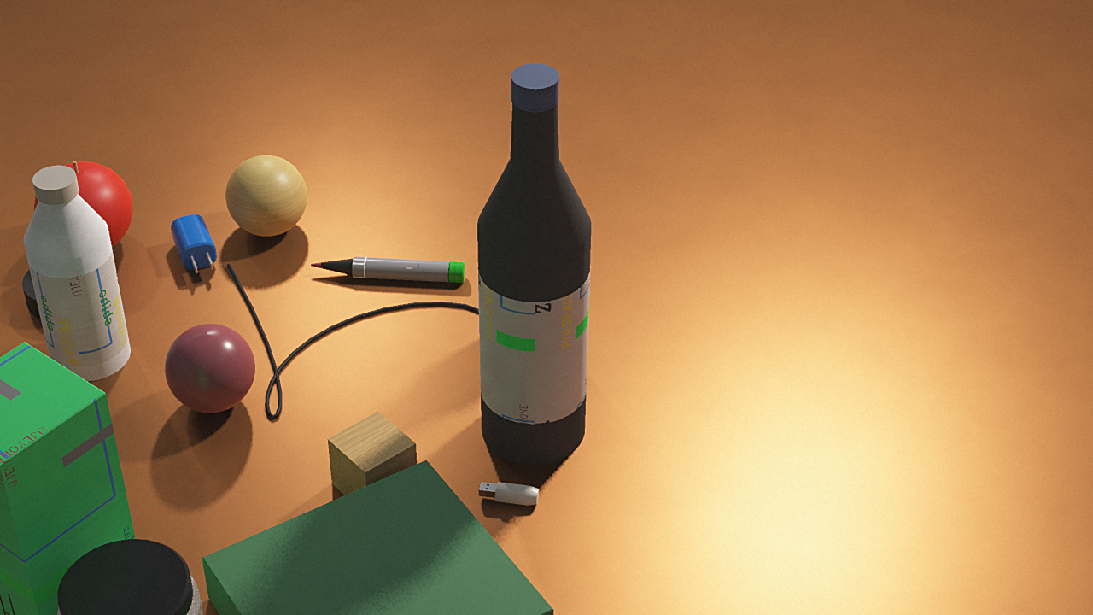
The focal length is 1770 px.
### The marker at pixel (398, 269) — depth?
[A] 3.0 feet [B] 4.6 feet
[B] 4.6 feet

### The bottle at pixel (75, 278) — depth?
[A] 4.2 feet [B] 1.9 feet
[A] 4.2 feet

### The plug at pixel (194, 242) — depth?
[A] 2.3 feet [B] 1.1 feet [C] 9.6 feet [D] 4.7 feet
[D] 4.7 feet

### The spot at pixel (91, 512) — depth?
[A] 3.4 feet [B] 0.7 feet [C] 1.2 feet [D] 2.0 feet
[A] 3.4 feet

